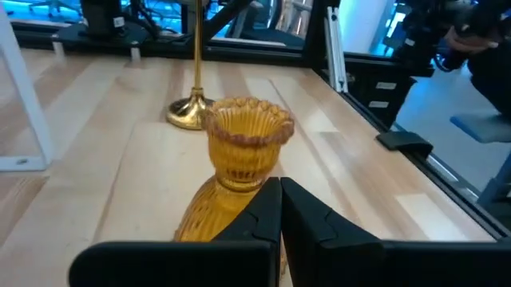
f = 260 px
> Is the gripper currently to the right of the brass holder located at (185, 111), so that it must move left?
yep
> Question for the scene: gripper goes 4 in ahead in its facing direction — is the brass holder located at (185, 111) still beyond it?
yep
